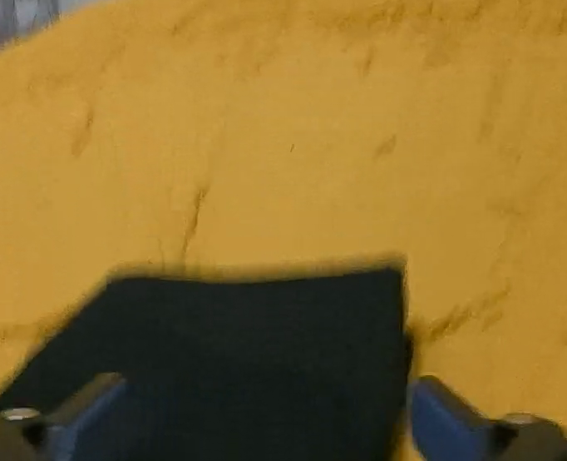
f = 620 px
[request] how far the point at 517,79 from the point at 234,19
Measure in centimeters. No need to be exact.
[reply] 72 centimeters
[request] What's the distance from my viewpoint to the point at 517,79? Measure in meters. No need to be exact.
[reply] 0.89 meters
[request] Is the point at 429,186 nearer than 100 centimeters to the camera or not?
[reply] Yep
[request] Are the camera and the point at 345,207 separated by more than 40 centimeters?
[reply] Yep
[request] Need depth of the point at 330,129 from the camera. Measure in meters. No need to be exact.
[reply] 0.77 meters
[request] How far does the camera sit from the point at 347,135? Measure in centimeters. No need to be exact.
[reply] 74 centimeters
